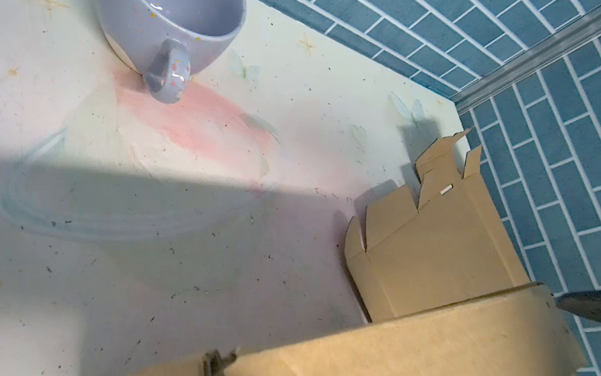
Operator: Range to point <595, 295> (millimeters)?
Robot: 227 mm.
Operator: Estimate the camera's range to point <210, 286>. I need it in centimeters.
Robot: 27.0 cm.
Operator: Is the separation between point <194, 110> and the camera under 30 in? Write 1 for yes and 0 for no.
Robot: 1
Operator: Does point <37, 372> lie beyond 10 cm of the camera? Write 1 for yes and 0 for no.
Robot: 1
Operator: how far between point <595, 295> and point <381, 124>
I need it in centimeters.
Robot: 39.0 cm.
